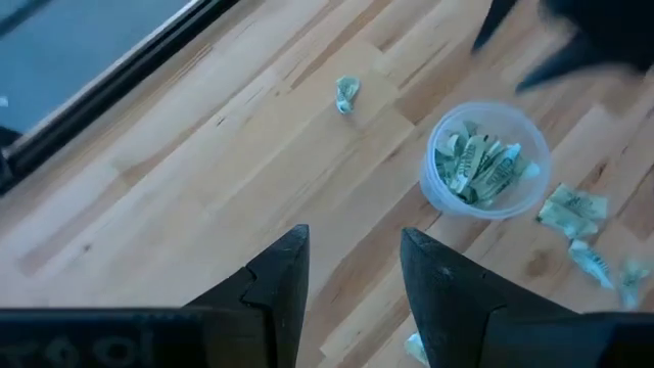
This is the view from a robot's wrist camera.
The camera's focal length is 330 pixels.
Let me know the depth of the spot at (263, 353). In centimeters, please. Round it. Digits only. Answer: 6
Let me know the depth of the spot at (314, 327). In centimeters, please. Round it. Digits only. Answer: 34
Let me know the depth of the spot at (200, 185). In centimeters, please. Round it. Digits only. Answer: 37
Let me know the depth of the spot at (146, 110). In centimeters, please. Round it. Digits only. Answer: 39
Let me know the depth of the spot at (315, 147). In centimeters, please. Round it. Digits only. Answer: 38
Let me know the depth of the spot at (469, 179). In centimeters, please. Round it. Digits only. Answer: 30
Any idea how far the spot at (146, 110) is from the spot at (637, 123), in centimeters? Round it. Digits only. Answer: 58
